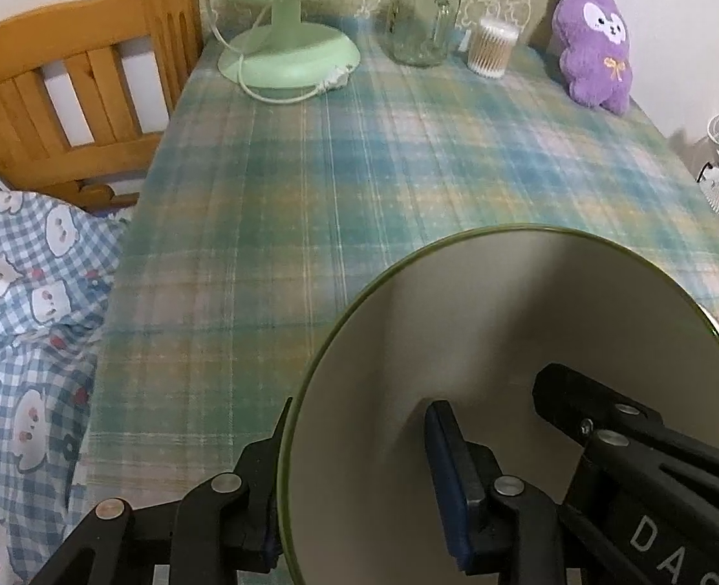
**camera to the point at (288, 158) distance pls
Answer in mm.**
The point at (288, 158) sits about 326 millimetres away.

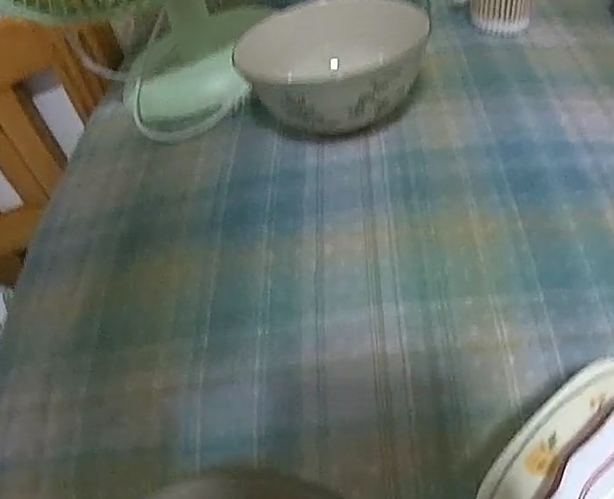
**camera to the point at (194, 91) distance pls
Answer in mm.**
The point at (194, 91) sits about 439 millimetres away.

